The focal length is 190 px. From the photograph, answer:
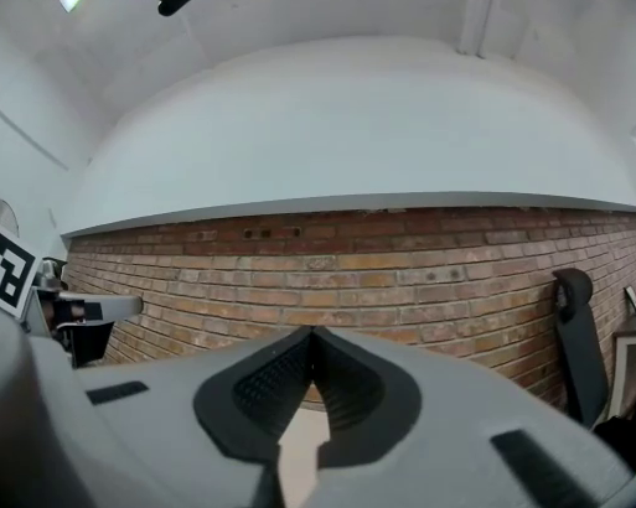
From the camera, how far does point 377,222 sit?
2.071ft

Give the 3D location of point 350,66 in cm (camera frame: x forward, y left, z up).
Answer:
(76.6, -19.6, 108.0)

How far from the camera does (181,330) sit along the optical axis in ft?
2.022

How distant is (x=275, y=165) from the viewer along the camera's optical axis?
0.595 metres

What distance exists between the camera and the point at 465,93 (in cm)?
59.7

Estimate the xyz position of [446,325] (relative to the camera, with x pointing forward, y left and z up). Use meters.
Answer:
(0.500, -0.395, -0.226)

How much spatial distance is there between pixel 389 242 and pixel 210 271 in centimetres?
67.9

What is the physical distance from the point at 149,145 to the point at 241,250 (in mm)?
1060

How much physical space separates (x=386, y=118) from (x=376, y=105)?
9.9cm

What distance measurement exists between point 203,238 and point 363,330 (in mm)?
718

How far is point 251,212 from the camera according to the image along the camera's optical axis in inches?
25.01

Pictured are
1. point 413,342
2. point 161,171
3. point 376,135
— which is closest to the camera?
point 413,342

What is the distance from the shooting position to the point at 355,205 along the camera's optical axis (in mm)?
581

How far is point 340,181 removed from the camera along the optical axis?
53.7 centimetres

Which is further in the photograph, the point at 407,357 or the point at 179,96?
the point at 179,96

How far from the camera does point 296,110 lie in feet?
2.219

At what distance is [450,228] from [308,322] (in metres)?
0.584

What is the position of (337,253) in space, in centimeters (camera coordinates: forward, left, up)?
(62.3, -6.7, 0.2)

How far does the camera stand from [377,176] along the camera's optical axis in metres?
0.525

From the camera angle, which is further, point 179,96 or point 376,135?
point 179,96

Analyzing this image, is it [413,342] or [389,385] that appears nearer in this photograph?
[389,385]

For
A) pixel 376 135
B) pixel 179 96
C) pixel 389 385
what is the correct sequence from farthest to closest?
pixel 179 96 > pixel 376 135 > pixel 389 385
